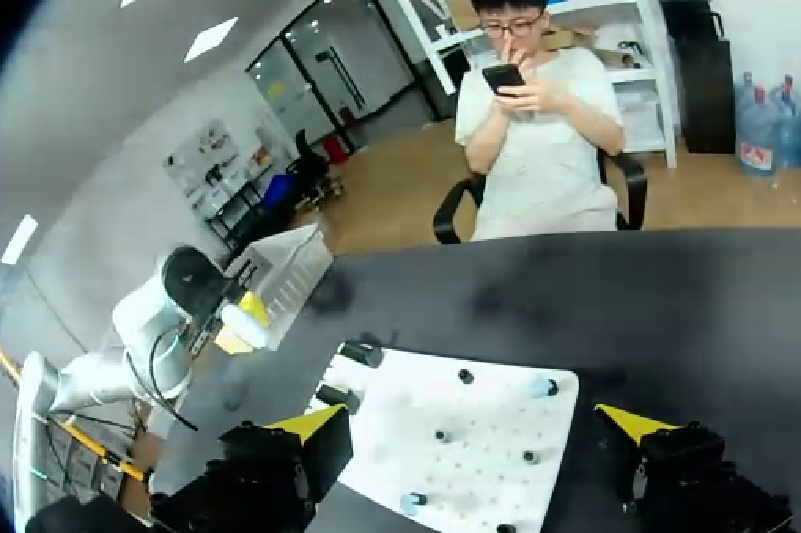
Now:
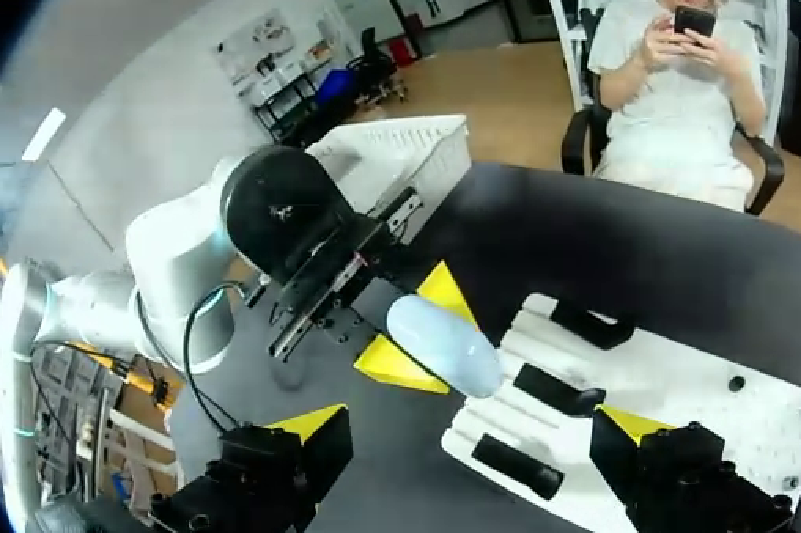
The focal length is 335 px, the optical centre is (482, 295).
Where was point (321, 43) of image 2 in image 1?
[261, 149]
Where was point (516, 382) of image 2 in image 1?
[321, 397]
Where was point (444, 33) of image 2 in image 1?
[373, 123]
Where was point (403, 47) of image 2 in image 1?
[337, 144]
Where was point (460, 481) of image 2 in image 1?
hidden
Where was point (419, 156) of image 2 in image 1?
[286, 262]
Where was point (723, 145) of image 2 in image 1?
[584, 173]
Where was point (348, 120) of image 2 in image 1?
[293, 224]
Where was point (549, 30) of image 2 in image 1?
hidden
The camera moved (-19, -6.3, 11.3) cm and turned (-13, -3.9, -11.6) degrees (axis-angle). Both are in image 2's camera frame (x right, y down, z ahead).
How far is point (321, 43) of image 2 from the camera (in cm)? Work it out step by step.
In image 1: (261, 149)
Lens distortion: too large to triangulate
Depth ≈ 293.9 cm
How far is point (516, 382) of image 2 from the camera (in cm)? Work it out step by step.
In image 1: (321, 397)
Lens distortion: too large to triangulate
Depth ≈ 23.6 cm
